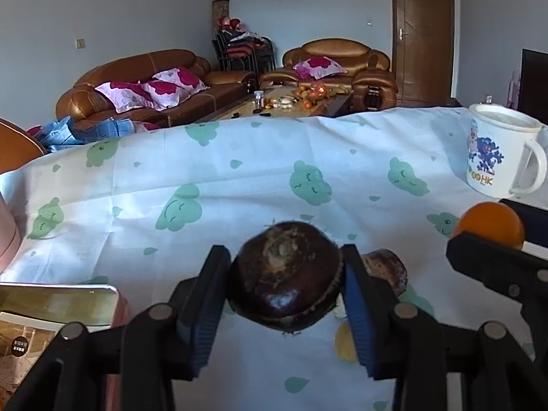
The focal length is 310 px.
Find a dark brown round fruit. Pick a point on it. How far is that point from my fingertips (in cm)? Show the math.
Where the fingertips would meet: pixel (282, 255), depth ≈ 13.1 cm
Dark brown round fruit: pixel (286, 280), depth ≈ 9.8 cm
Ahead = object depth - fingertip depth = 9.8 - 13.1 = -3.3 cm
Right of the fingertips ≈ 0.1 cm
Down from the fingertips ≈ 0.0 cm
Total distance = sqrt(ahead^2 + right^2 + down^2) = sqrt((-3.3)^2 + 0.1^2 + 0.0^2) = 3.3 cm
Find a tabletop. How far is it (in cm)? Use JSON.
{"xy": [242, 183], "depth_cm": 34.4}
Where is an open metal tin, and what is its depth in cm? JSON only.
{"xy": [41, 292], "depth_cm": 15.0}
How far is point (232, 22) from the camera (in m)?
3.936
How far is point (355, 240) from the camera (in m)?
0.261
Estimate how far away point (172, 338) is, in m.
0.071
